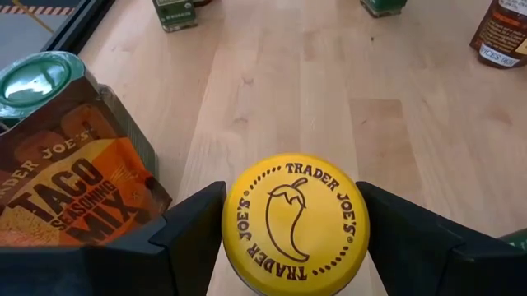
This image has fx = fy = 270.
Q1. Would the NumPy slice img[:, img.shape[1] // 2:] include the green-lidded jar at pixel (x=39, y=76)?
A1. no

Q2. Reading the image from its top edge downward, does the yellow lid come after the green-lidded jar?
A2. yes

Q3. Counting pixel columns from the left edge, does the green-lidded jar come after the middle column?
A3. no

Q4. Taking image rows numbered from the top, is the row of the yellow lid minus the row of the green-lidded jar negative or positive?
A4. positive

